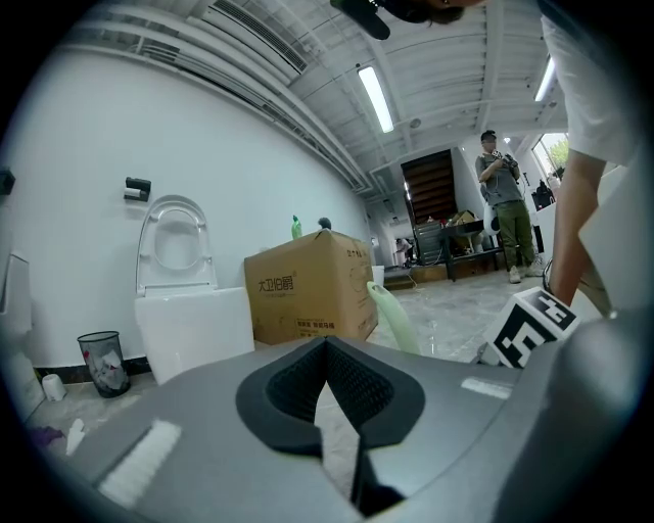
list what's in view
A toilet, a cardboard box, a waste bin, a green bottle, a black-and-white marker cube, a black gripper and some people.
Which is nearer in depth, the white toilet near (188, 305) or pixel (237, 312)?
The white toilet near (188, 305)
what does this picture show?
A gripper's wide-angle view of a white-walled room with an open toilet next to a cardboard box, and people on the right.
Measure the white toilet near (188, 305) to pixel (245, 349), straight line.
0.212 meters
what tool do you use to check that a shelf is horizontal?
a spirit level
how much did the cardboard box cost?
Can't tell the box's price from a photo.
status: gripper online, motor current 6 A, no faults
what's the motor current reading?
6 A
